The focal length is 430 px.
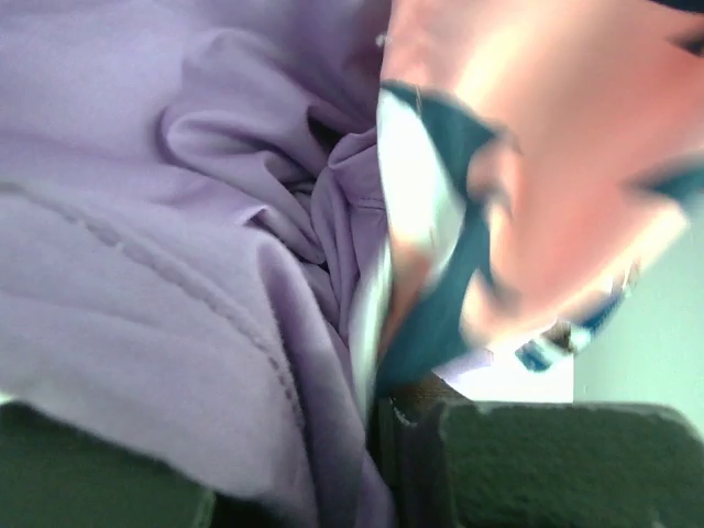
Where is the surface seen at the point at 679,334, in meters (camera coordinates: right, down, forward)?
(0.370, 0.073, 0.487)

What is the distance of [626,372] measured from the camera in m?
0.518

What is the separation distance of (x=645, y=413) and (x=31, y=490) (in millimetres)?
47

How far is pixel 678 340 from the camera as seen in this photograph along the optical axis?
487 millimetres

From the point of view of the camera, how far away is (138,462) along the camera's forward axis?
0.031 meters

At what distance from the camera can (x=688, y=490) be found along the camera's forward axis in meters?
0.030

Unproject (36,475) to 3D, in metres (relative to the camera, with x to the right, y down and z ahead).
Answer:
(-0.023, 0.015, 0.031)

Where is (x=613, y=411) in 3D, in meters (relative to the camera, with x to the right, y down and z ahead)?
(0.020, 0.011, 0.033)

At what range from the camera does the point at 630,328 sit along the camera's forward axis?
1.699ft

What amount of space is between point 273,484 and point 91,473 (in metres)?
0.022

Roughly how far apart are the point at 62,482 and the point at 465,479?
0.029 m

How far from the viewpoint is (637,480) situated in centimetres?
3.0

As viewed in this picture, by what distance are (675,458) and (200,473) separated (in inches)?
1.36

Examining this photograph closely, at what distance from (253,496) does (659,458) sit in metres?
0.034

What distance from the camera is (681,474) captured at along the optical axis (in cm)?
3.1

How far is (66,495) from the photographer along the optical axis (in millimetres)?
30

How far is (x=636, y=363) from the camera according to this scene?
512mm
